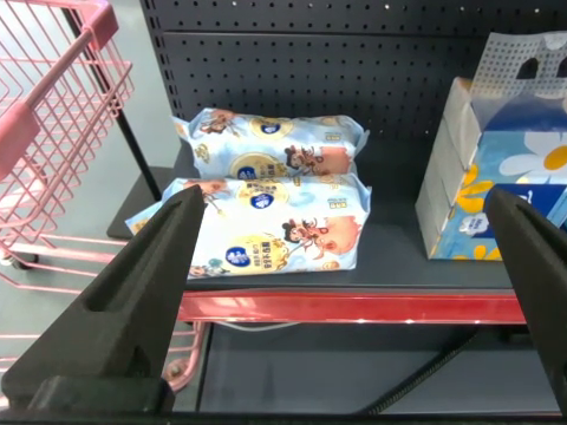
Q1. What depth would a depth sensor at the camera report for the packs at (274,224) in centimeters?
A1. 40.0 cm

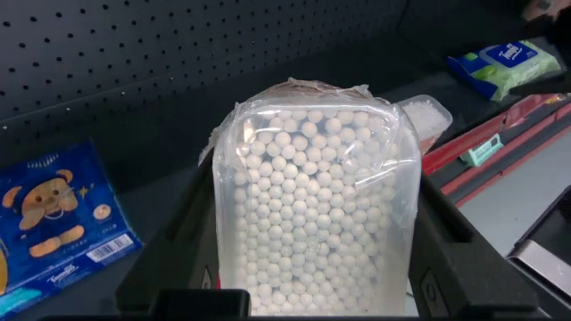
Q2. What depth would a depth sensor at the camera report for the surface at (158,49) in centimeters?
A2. 43.1 cm

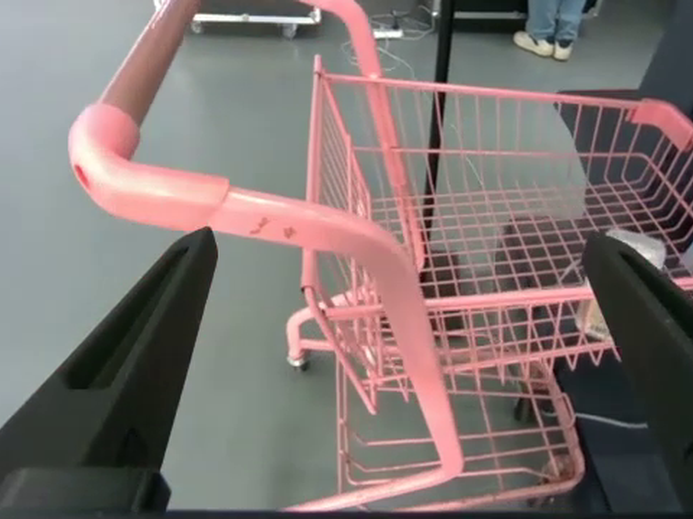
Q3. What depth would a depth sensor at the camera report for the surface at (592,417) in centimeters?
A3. 92.2 cm

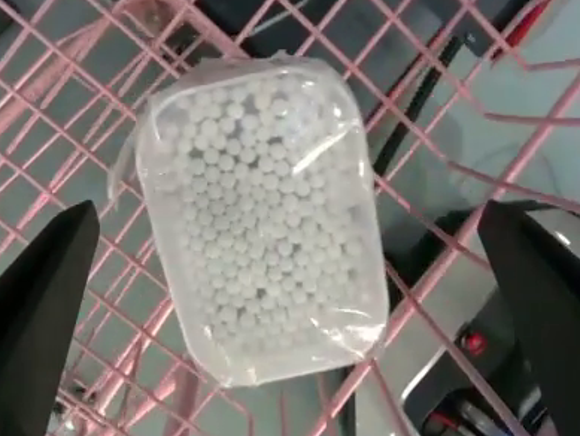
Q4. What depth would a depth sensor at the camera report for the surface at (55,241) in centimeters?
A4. 10.7 cm

